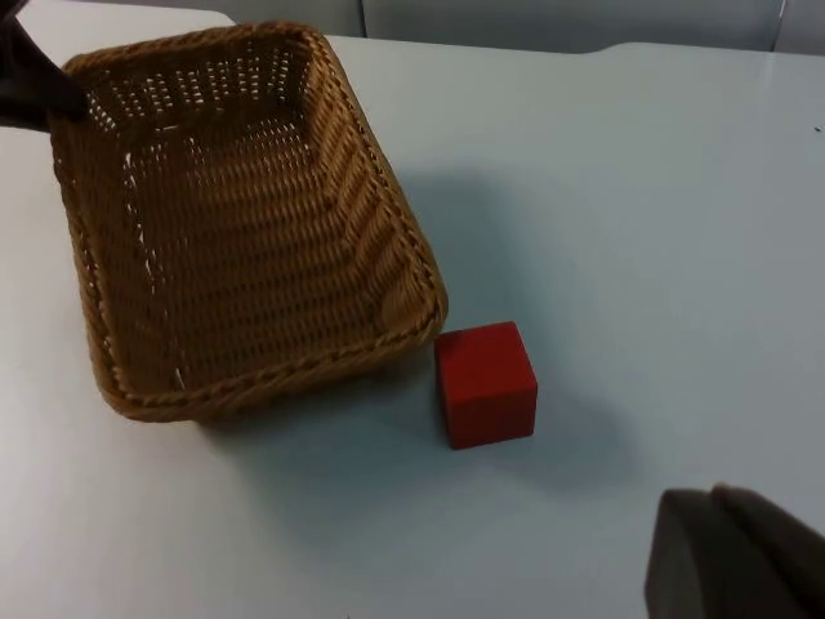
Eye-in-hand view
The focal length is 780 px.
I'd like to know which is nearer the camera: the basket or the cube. the cube
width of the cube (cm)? 5.2 centimeters
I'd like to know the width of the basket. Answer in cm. 19.4 centimeters
